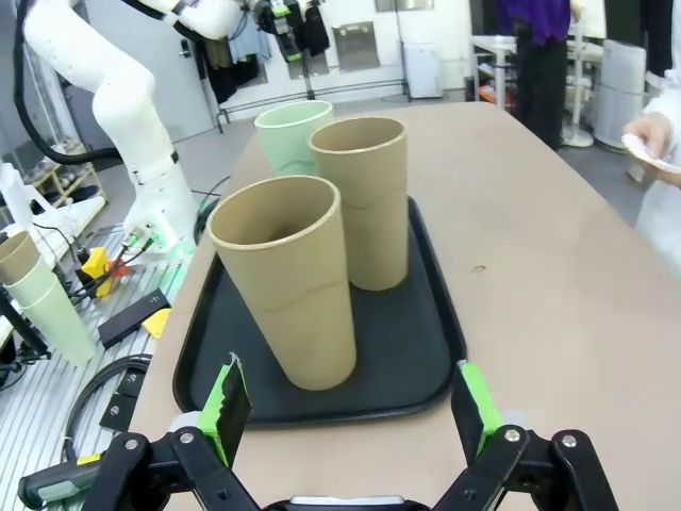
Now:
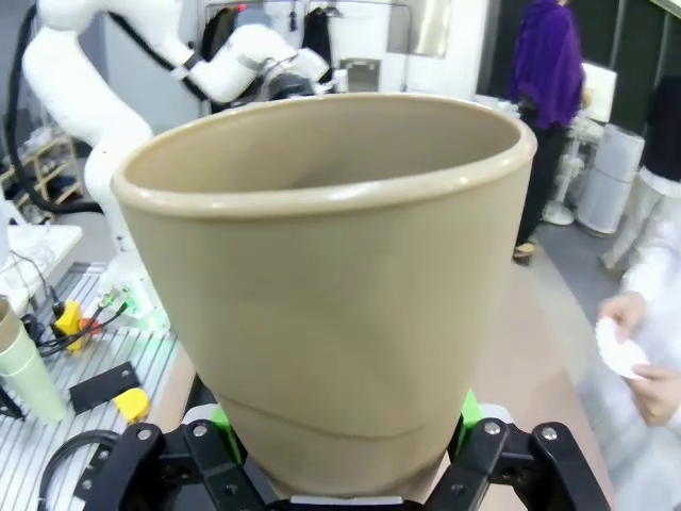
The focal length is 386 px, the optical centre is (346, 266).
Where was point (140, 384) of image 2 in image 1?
[170, 306]
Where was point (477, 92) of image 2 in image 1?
[473, 36]
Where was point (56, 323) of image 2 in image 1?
[82, 267]
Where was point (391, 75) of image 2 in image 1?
[385, 34]
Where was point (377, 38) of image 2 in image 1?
[367, 3]
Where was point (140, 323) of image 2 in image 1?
[168, 255]
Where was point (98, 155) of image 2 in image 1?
[103, 89]
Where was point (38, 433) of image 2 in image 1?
[68, 376]
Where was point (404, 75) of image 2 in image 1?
[398, 31]
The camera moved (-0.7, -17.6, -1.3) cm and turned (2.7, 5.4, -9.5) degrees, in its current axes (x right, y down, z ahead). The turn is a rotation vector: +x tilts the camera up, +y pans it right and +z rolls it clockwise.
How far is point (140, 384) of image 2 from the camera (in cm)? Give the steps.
In image 1: (170, 306)
Lens distortion: too large to triangulate
Depth by eye ≈ 62.4 cm
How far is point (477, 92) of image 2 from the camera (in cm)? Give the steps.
In image 1: (473, 36)
Lens distortion: too large to triangulate
Depth by eye ≈ 377.0 cm
